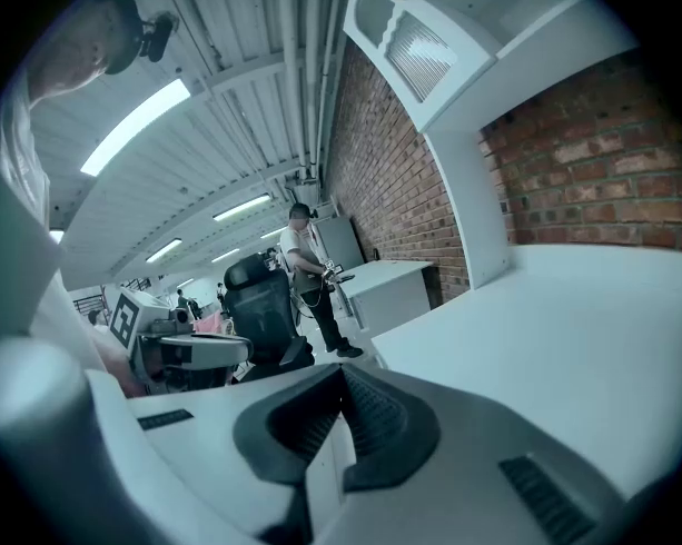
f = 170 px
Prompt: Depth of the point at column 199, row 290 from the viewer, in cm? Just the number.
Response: 348.9

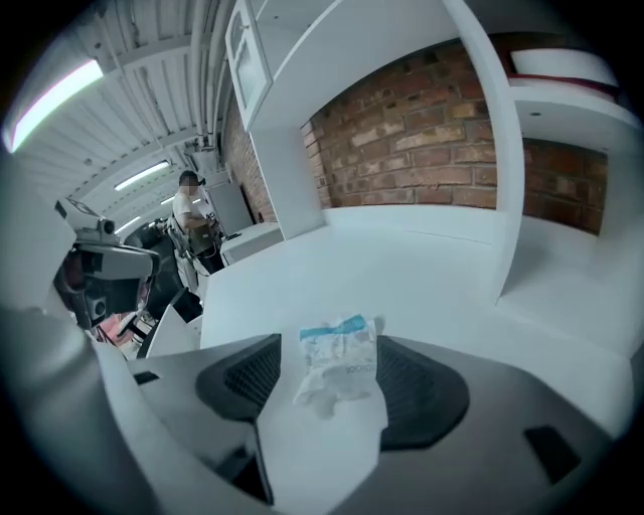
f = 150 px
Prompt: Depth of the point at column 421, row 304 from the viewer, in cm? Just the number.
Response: 18.4

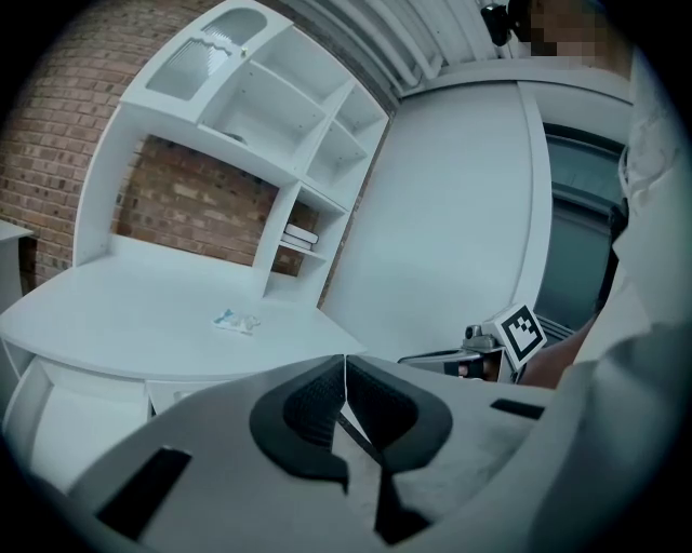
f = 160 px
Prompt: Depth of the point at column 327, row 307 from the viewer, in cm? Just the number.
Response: 123.1

